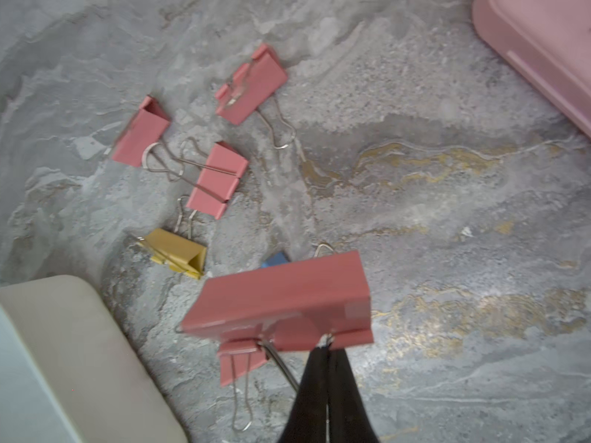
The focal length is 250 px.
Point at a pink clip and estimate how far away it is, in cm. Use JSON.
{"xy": [148, 123], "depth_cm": 19.2}
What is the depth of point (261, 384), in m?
0.211
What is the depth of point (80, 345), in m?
0.204
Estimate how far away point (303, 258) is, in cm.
18.8
